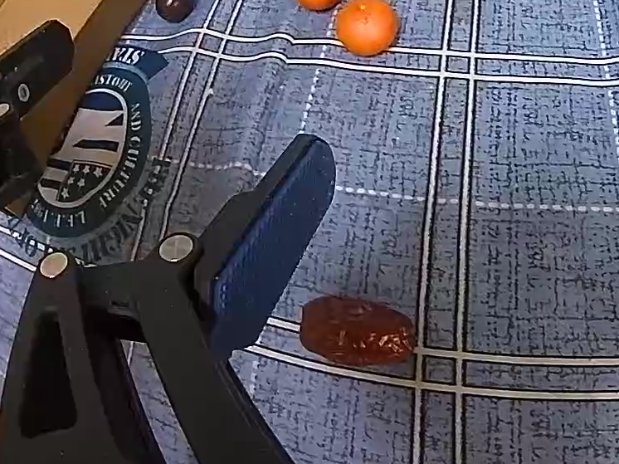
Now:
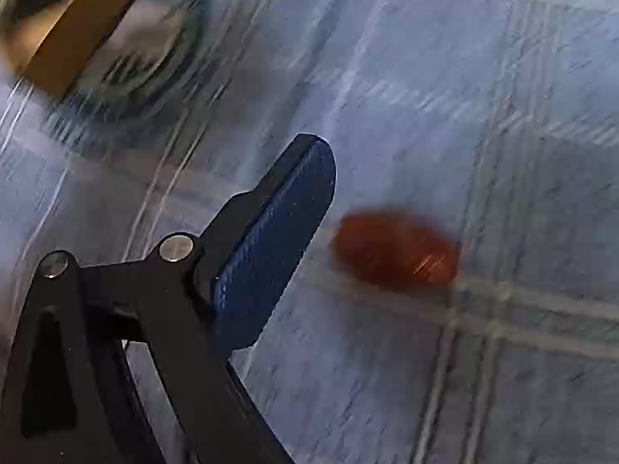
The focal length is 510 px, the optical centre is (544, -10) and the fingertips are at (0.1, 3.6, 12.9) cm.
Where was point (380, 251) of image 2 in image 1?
[344, 333]
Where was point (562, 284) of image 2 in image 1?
[511, 342]
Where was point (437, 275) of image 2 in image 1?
[398, 349]
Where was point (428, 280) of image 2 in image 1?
[390, 354]
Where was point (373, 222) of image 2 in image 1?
[333, 307]
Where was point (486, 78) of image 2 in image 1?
[418, 161]
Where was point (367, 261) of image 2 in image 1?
[333, 342]
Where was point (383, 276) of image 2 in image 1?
[351, 354]
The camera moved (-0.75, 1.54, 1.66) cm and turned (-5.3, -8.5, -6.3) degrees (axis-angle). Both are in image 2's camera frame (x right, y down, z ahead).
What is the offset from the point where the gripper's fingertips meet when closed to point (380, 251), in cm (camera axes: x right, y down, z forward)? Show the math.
Match in image 1: (344, 333)
Lens distortion: too large to triangulate
Depth ≈ 15.0 cm
Right of the camera ≈ -5.5 cm
Down from the camera ≈ 8.8 cm
Offset = (right, down, depth) - fingertips = (-5.5, 8.8, 15.0) - (0.1, 3.6, 12.9) = (-5.6, 5.2, 2.1) cm
Is that point where the fingertips would close? no
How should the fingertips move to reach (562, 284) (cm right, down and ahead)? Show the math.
Match in image 1: (511, 342)
Lens distortion: too large to triangulate
Depth ≈ 16.1 cm
Right of the camera ≈ 0.6 cm
Down from the camera ≈ 10.5 cm
Offset = (right, down, depth) - fingertips = (0.6, 10.5, 16.1) - (0.1, 3.6, 12.9) = (0.5, 6.9, 3.2) cm
Is that point where the fingertips would close? no
